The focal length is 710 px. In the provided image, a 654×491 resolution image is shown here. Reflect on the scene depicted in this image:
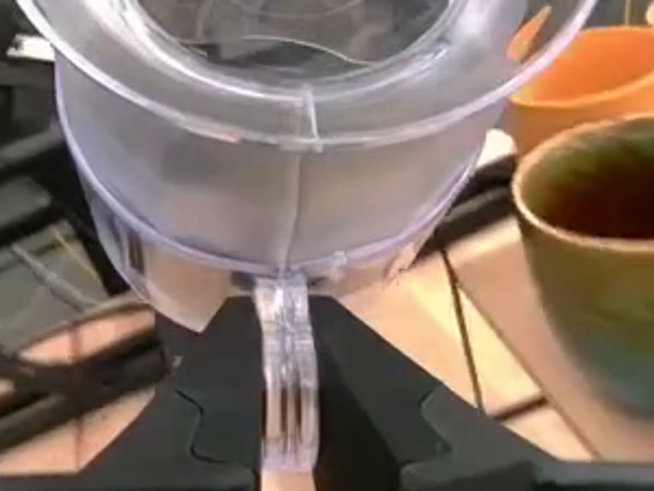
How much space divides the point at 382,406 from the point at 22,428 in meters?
0.712

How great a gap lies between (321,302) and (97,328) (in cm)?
74.5

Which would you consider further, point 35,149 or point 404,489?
point 35,149

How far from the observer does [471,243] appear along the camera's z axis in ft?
2.428

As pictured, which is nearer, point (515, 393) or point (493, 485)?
point (493, 485)

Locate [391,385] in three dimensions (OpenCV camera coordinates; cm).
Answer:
(0.7, 1.5, 7.8)

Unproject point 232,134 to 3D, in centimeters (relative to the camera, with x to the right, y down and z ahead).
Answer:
(-1.4, -1.6, 10.1)

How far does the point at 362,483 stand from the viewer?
0.070 meters

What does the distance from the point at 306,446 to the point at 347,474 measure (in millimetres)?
17

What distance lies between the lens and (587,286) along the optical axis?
0.965 ft

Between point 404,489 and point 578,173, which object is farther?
point 578,173

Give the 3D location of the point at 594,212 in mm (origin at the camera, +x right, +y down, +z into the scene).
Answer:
(121, -16, 346)

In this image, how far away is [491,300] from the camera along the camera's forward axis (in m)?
0.445

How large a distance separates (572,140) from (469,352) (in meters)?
0.311

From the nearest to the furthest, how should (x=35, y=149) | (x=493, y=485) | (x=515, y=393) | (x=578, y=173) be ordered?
(x=493, y=485), (x=578, y=173), (x=515, y=393), (x=35, y=149)

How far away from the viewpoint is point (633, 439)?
0.342m

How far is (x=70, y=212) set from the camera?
1067 mm

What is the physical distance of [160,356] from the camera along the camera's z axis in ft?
2.317

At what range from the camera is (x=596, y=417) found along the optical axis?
35.6 centimetres

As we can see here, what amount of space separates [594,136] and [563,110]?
21 mm

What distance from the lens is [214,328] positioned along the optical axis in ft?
0.295

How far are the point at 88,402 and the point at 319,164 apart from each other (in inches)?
26.12

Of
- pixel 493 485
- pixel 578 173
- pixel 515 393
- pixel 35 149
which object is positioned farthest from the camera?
pixel 35 149
